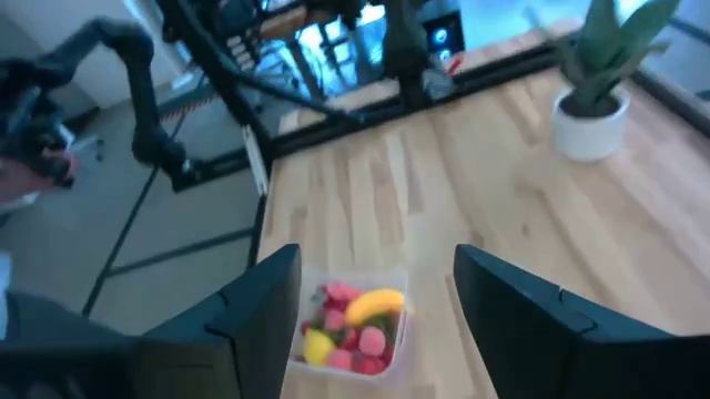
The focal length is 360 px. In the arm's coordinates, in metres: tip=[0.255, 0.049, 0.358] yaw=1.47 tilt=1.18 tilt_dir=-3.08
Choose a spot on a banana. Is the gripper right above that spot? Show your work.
Banana: pixel (381, 300)
Where the gripper would land: below the image
Error right in the image ≈ -0.103 m
Error up in the image ≈ 0.183 m
Image right, in the arm's axes = (cos(yaw), sin(yaw)) = (cos(1.47), sin(1.47)) = (0.101, 0.995)
Image up, in the arm's axes = (-sin(yaw), cos(yaw)) = (-0.995, 0.101)
Move = error right × image right + error up × image up = -0.103 × (0.101, 0.995) + 0.183 × (-0.995, 0.101) = (-0.192, -0.084) m
Target = tip + move = (0.255, 0.049) + (-0.192, -0.084) = (0.063, -0.035) m
Distance to move = √((-0.192)² + (-0.084)²) = 0.210 m
Lined up (within 0.02 m)? 0.210 ≥ 0.02, so no
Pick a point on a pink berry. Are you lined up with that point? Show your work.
Pink berry: pixel (373, 341)
Where the gripper would land: below the image
Error right in the image ≈ -0.111 m
Error up in the image ≈ 0.122 m
Image right, in the arm's axes = (cos(yaw), sin(yaw)) = (cos(1.47), sin(1.47)) = (0.101, 0.995)
Image up, in the arm's axes = (-sin(yaw), cos(yaw)) = (-0.995, 0.101)
Move = error right × image right + error up × image up = -0.111 × (0.101, 0.995) + 0.122 × (-0.995, 0.101) = (-0.133, -0.098) m
Target = tip + move = (0.255, 0.049) + (-0.133, -0.098) = (0.122, -0.049) m
Distance to move = √((-0.133)² + (-0.098)²) = 0.165 m
Lined up (within 0.02 m)? 0.165 ≥ 0.02, so no
